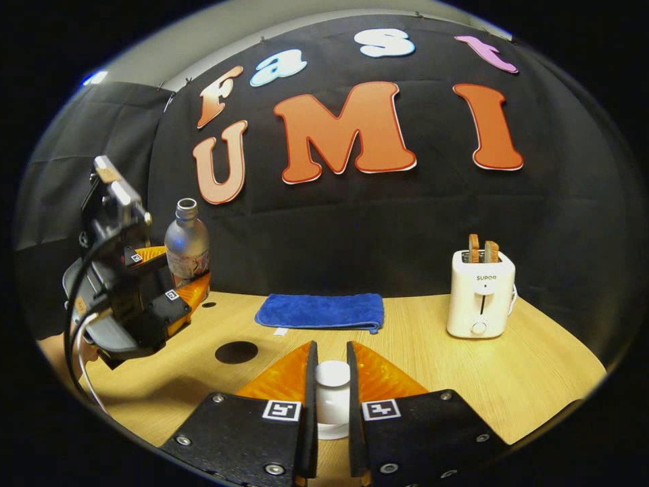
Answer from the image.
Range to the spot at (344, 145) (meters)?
Approximately 0.502 meters.
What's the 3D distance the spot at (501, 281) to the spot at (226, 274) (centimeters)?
Approximately 82.4 centimeters.
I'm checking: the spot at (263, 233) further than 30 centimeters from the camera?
Yes.
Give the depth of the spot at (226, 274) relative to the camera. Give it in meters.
Approximately 0.750 meters.
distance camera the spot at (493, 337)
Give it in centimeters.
Approximately 26.5 centimeters.
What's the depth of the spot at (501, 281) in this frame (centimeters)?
Approximately 25.2 centimeters.
